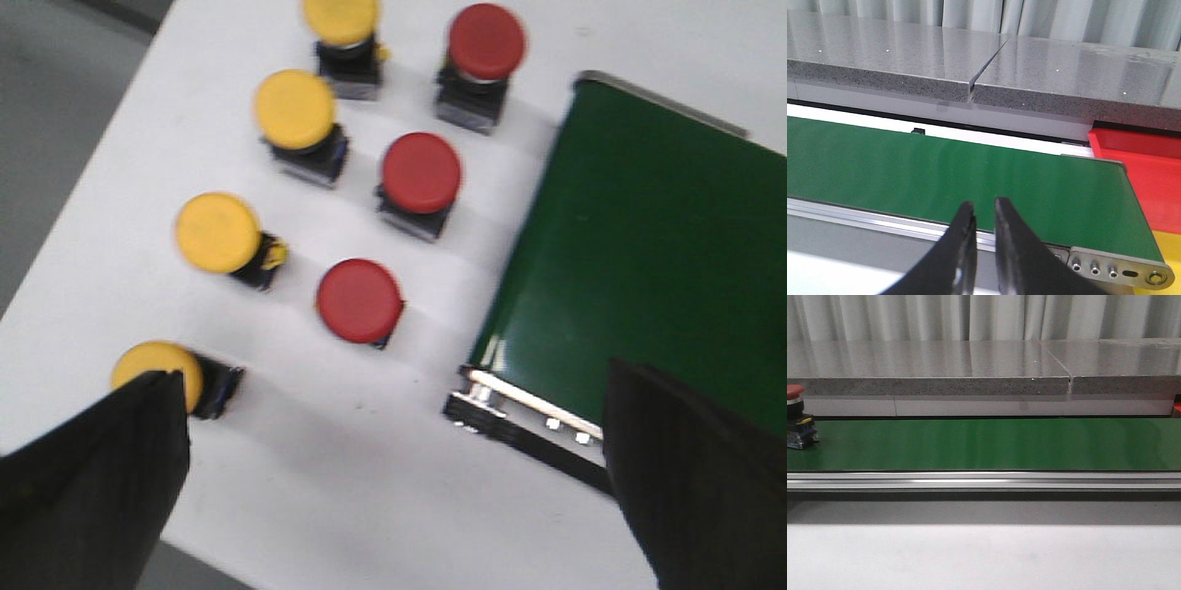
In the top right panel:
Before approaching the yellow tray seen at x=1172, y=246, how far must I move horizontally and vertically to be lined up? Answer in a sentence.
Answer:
It needs 0.202 metres right and 0.152 metres down.
